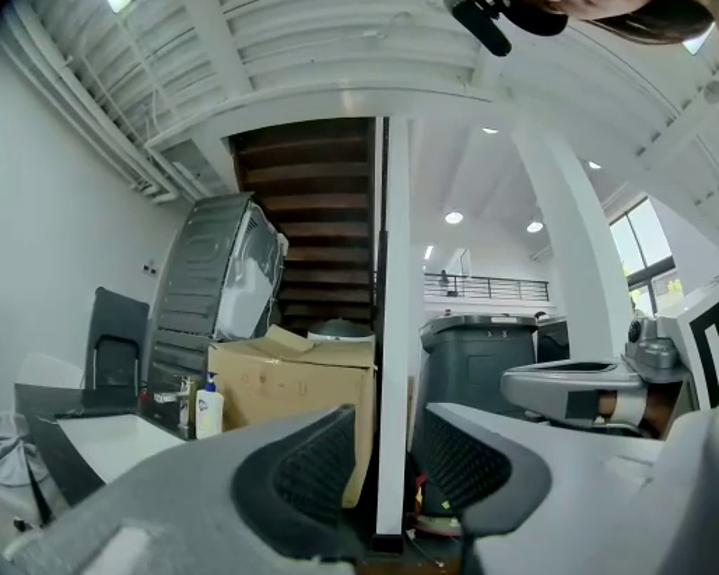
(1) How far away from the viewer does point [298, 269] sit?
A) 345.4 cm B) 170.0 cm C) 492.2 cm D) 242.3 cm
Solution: D
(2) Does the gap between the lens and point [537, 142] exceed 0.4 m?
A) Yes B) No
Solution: A
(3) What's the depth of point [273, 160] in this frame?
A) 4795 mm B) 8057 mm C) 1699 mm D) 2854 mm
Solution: C
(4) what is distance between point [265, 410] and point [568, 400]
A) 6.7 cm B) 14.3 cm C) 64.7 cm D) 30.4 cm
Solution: C
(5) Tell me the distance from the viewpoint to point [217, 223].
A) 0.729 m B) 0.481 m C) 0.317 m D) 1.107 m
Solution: D
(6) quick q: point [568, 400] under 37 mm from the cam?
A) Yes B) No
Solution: B
